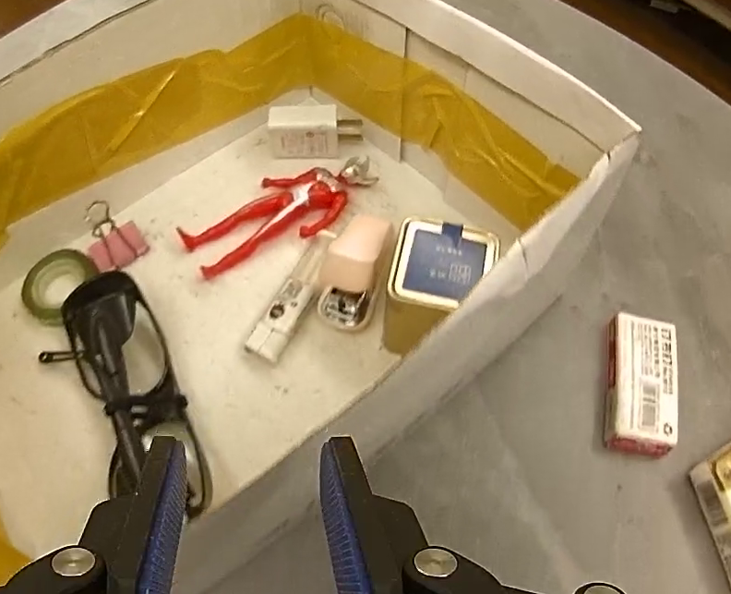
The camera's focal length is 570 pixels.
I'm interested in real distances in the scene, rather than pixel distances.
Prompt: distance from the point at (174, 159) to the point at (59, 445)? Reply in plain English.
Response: The point at (59, 445) lies at a distance from the point at (174, 159) of about 17.7 cm.

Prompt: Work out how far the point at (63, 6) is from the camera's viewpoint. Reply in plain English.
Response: Measured from the camera, the point at (63, 6) is 48.3 cm away.

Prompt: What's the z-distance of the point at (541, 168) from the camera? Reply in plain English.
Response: From the lens, the point at (541, 168) is about 25.5 cm away.

